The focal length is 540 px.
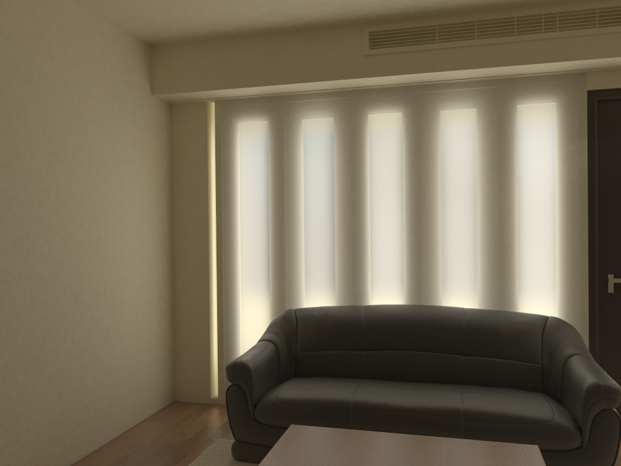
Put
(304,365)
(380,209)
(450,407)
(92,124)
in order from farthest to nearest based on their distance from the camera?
(380,209)
(304,365)
(92,124)
(450,407)

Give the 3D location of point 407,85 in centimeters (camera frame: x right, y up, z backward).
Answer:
(75, 114, -415)

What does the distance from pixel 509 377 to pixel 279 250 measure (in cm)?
197

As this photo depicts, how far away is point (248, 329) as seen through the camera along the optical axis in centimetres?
451

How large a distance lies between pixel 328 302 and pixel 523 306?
1.47 m

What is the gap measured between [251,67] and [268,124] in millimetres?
481

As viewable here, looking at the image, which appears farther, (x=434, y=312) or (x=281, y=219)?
(x=281, y=219)

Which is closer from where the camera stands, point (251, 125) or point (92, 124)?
point (92, 124)

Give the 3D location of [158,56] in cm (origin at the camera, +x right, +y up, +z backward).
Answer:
(-124, 144, -439)

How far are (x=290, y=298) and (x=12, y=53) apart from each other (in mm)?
2572

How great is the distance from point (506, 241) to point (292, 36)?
223 centimetres

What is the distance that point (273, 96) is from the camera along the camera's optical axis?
4.44 meters

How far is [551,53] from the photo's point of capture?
143 inches

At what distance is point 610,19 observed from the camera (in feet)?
12.3

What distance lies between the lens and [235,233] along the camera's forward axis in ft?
14.9

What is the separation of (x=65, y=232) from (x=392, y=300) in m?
2.40

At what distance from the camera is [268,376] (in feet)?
12.0

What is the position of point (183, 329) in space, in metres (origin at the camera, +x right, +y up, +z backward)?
(-1.11, -0.84, -4.69)

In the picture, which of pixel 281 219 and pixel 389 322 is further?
pixel 281 219

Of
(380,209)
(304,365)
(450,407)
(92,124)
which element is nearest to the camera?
(450,407)

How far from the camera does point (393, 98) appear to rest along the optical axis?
13.7ft

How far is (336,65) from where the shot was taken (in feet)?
13.2

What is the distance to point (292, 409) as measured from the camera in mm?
3331
